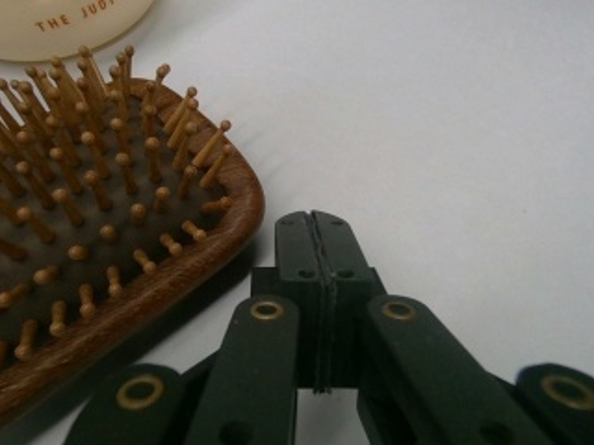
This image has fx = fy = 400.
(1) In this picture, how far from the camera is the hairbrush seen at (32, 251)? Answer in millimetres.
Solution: I'd say 88 millimetres.
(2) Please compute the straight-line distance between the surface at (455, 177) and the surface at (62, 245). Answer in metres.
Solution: I'd say 0.12 metres.
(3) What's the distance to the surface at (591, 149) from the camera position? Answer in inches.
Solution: Roughly 6 inches.
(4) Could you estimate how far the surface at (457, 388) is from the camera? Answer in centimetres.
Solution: The depth is 5 centimetres.
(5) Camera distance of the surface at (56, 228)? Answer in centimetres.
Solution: It's roughly 9 centimetres from the lens.
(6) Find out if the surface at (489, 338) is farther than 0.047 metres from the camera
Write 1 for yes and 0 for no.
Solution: 1
